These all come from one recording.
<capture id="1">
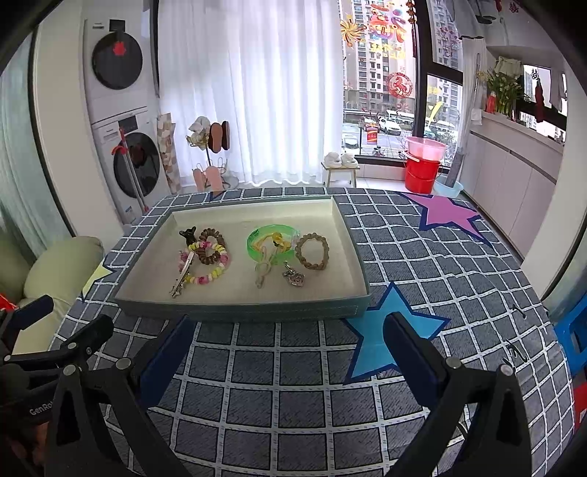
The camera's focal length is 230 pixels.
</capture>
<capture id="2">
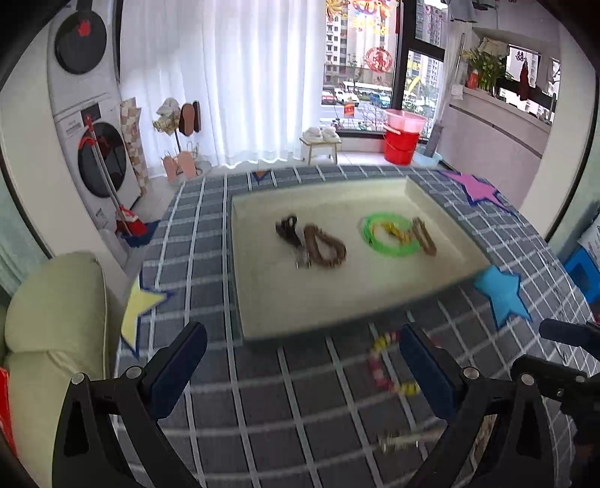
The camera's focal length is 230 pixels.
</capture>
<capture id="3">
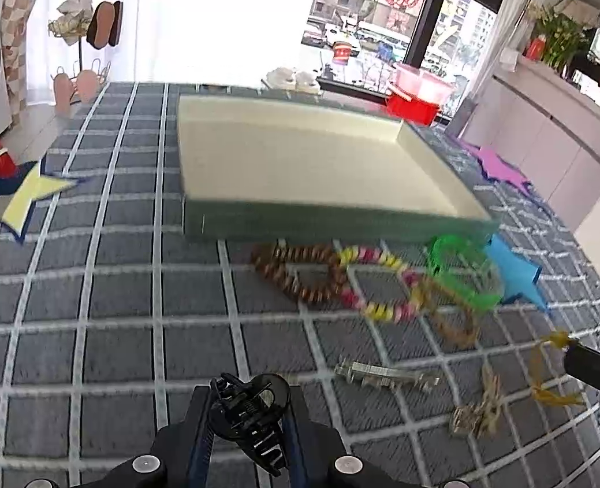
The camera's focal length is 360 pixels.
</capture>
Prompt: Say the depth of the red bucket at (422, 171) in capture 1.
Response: 151.1 cm.

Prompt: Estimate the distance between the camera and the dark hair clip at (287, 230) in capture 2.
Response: 26.6 cm.

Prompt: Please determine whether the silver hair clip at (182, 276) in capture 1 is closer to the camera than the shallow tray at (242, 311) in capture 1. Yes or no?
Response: No.

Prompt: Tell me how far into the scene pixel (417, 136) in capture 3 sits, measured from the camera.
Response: 43.1 cm.

